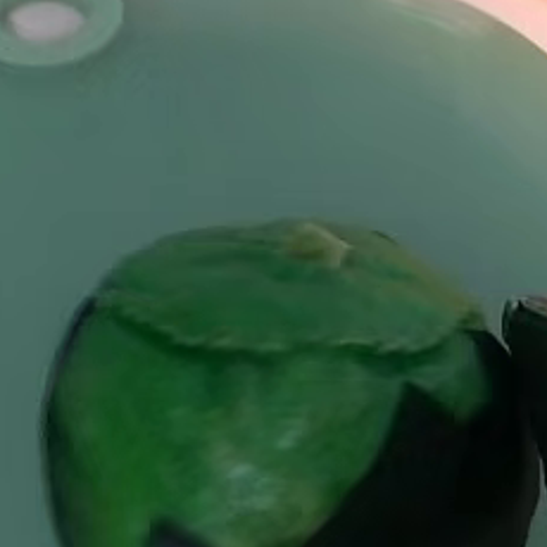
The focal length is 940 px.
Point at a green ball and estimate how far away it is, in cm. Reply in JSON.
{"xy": [288, 464], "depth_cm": 8.0}
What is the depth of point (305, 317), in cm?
8.8
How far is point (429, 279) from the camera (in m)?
0.10
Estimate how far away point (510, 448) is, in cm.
9.0
